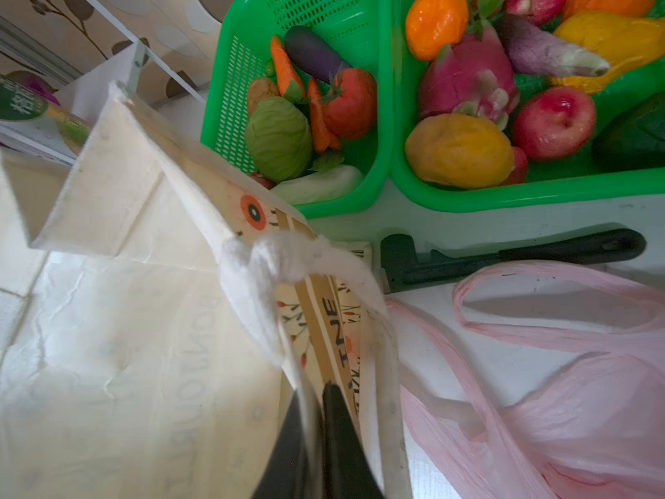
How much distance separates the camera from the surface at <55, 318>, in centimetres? Approx. 19.2 centimetres.
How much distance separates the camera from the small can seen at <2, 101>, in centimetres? Approx. 26.5 centimetres.
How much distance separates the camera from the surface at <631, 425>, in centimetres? Approx. 23.6 centimetres.
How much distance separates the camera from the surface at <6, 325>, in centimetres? Approx. 17.6 centimetres.
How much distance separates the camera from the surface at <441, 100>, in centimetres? Approx. 26.5 centimetres.
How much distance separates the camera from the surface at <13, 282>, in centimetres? Approx. 17.0 centimetres.
